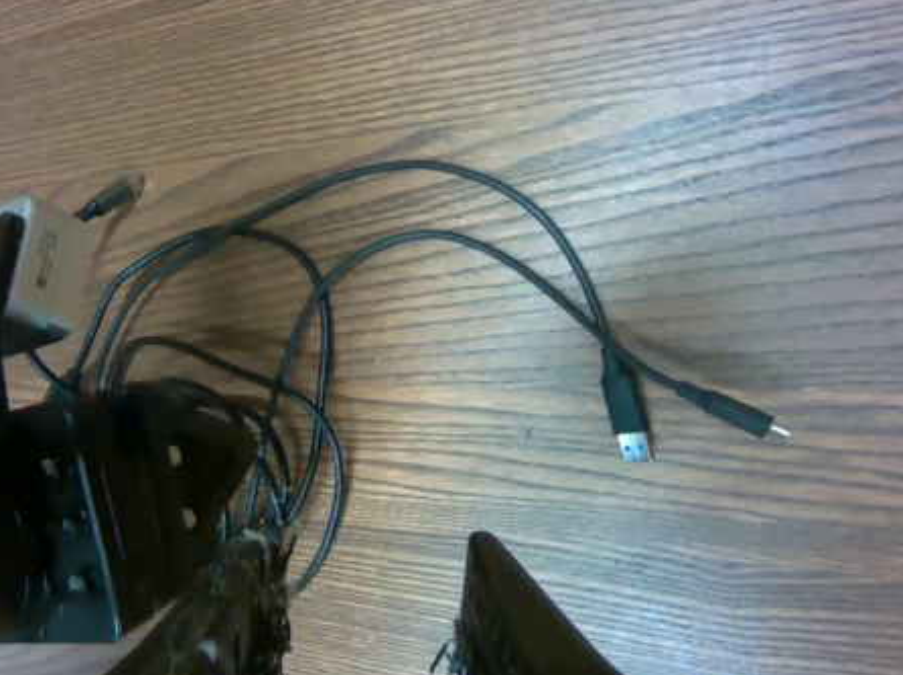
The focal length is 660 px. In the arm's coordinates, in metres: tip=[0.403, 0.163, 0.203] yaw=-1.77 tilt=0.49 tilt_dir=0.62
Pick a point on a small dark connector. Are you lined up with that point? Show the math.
Small dark connector: at (733, 412)
Where the gripper would land: (558, 358)
Error right in the picture ≈ 0.067 m
Error up in the picture ≈ -0.016 m
Picture right, in the arm's axes = (cos(yaw), sin(yaw)) = (cos(-1.77), sin(-1.77)) = (-0.198, -0.980)
Picture up, in the arm's axes = (-sin(yaw), cos(yaw)) = (0.980, -0.198)
Move = error right × picture right + error up × picture up = 0.067 × (-0.198, -0.980) + (-0.016) × (0.980, -0.198) = (-0.029, -0.062) m
Target = tip + move = (0.403, 0.163) + (-0.029, -0.062) = (0.374, 0.101) m
Length of the move = √((-0.029)² + (-0.062)²) = 0.068 m
Lined up (within 0.02 m)? 0.068 ≥ 0.02, so no
